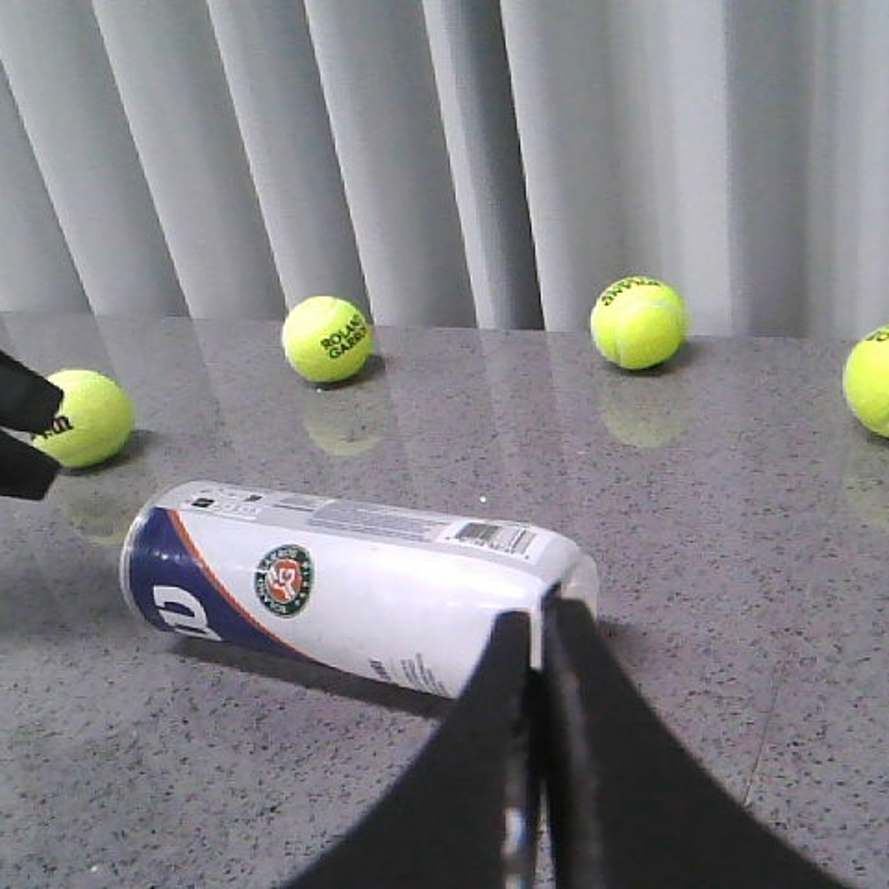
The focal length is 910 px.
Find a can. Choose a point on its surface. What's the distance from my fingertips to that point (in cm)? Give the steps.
Where the fingertips would meet: pixel (549, 673), depth ≈ 11.7 cm
Can: pixel (389, 593), depth ≈ 35.8 cm
Ahead = object depth − fingertip depth = 35.8 − 11.7 = 24.1 cm
Right of the fingertips ≈ -5.6 cm
Down from the fingertips ≈ 3.5 cm
Straight-line distance = √(ahead² + right² + down²) = √(24.1² + (-5.6)² + 3.5²) = 25.0 cm
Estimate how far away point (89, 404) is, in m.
0.620
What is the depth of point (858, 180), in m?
0.649
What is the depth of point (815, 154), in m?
0.665
